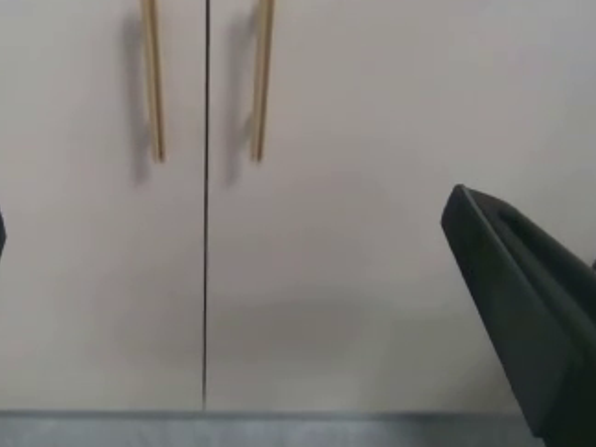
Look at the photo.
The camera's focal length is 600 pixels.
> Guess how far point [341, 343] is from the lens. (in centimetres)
69.8 centimetres.
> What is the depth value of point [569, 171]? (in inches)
22.1 inches.
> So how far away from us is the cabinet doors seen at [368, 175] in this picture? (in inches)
20.8 inches.
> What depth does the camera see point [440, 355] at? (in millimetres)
737 millimetres.
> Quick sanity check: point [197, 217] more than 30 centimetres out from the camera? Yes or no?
Yes.
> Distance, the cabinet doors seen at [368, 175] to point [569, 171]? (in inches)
6.8 inches.
